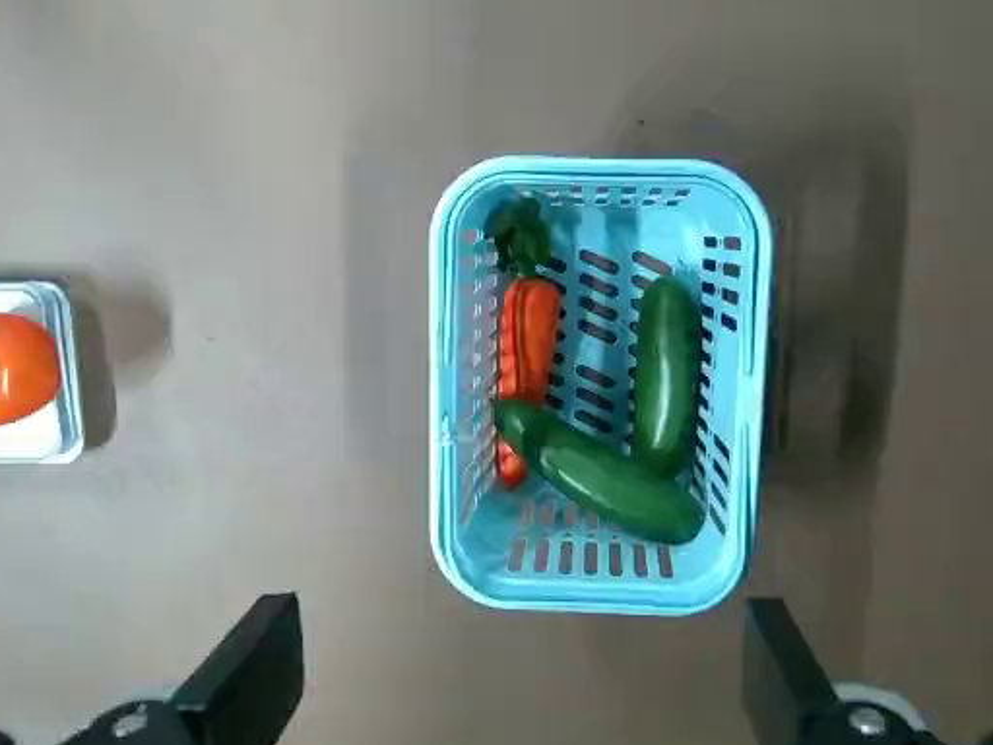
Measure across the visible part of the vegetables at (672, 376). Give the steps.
Actual size ≈ 4.7 cm
Opposite edges: (635, 375), (699, 377)
Apparent size = √((699 - 635)² + (377 - 375)²) = 64 px
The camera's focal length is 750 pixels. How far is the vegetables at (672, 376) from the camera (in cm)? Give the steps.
Depth = focal length × actual size / apparent size = 750 × 4.7 / 64 = 55.1 cm
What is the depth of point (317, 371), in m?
0.60
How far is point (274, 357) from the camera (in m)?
0.60
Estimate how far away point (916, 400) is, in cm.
59.0
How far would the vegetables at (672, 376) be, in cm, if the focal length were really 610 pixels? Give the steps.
Depth = focal length × actual size / apparent size = 610 × 4.7 / 64 = 44.8 cm
